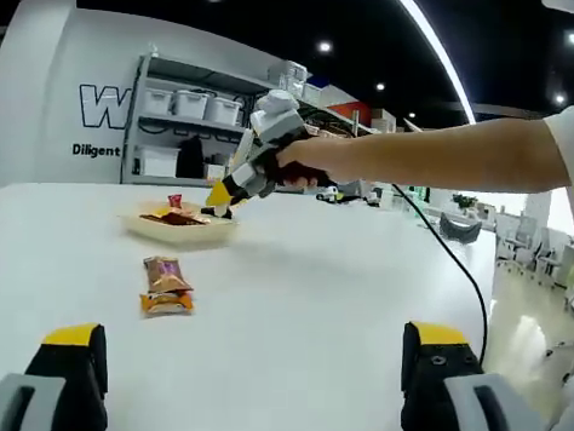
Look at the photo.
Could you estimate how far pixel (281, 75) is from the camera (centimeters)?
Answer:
about 264.6 centimeters
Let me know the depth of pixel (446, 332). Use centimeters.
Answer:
about 8.9 centimeters
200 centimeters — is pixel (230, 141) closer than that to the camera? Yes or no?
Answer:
no
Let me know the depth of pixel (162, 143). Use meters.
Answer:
about 2.484 meters
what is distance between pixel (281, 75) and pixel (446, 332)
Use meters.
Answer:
about 3.051 meters
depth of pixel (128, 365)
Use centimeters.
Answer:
about 12.1 centimeters
